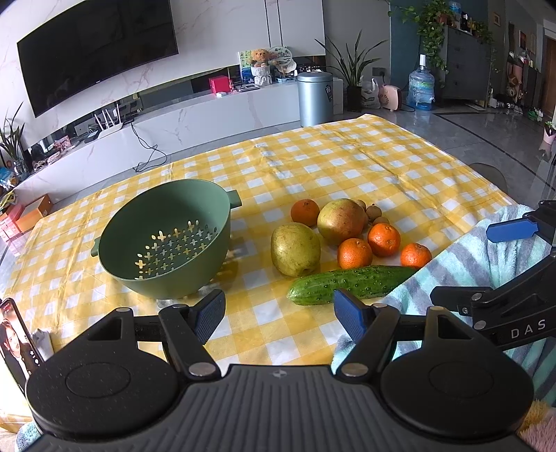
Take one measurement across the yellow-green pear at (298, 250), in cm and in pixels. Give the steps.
Real size ≈ 6.1 cm
Edge pixels: (270, 250), (321, 250)
Apparent size = 321 - 270 = 51 px
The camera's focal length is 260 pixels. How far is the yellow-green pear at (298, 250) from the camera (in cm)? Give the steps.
Depth = focal length × real size / apparent size = 260 × 6.1 / 51 = 31.1 cm
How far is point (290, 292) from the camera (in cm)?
29.0
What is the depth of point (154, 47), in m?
1.288
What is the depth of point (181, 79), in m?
1.631
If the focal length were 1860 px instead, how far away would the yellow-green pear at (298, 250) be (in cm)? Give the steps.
Depth = focal length × real size / apparent size = 1860 × 6.1 / 51 = 222.5 cm
